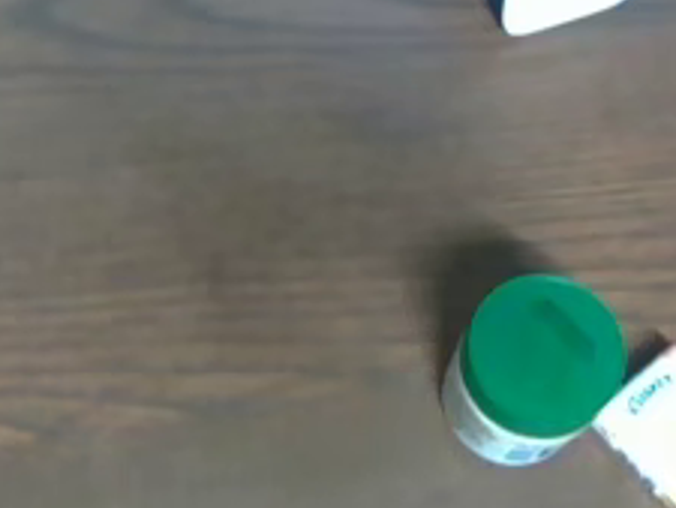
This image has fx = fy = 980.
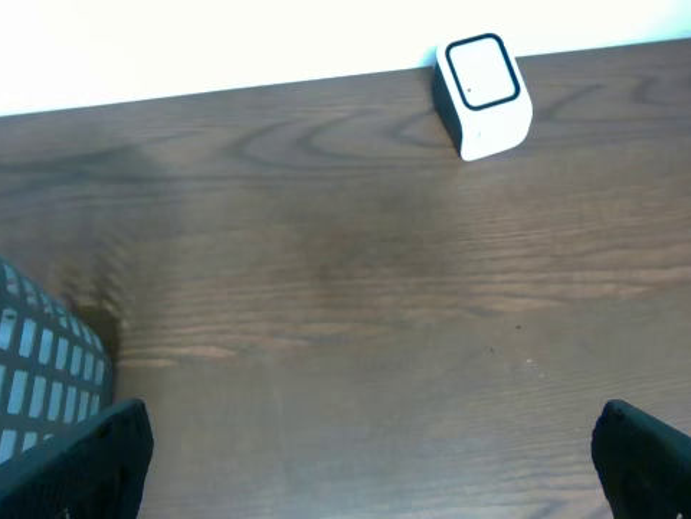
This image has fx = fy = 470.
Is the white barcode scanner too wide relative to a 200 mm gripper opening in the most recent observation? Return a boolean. false
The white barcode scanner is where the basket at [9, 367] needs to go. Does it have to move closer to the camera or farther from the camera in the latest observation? farther
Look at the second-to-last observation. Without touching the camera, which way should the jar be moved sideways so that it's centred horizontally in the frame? left
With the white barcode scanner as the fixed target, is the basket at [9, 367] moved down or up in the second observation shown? up
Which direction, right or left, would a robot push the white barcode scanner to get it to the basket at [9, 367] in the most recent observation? left
